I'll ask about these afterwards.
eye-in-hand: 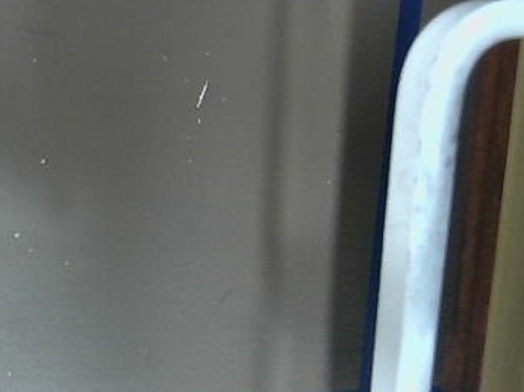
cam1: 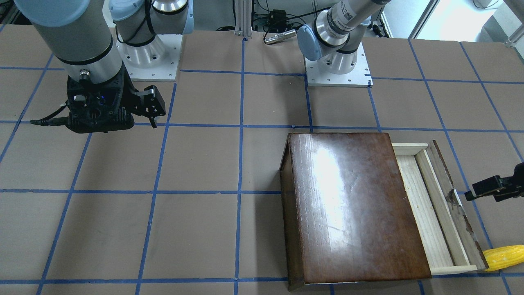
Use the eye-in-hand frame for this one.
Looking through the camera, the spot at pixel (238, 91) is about 273 mm away.
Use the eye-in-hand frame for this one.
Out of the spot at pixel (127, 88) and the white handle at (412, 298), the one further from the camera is the spot at pixel (127, 88).
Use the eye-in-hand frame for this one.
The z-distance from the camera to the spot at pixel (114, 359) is 284 mm.
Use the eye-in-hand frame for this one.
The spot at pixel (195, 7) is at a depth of 259 mm.
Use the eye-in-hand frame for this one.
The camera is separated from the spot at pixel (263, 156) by 283 mm.
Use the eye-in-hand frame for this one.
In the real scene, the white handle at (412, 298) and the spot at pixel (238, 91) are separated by 148 mm, point to point.
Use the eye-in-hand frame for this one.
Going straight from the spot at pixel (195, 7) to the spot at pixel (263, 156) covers 65 mm.
